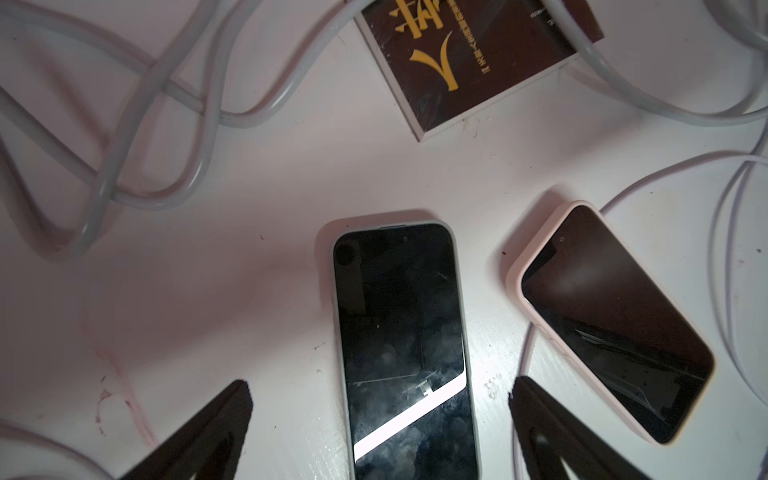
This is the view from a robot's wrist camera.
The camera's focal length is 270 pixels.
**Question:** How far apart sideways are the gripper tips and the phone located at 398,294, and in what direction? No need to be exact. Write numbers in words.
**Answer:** right by one centimetre

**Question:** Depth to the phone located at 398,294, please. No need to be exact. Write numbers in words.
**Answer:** fifteen centimetres

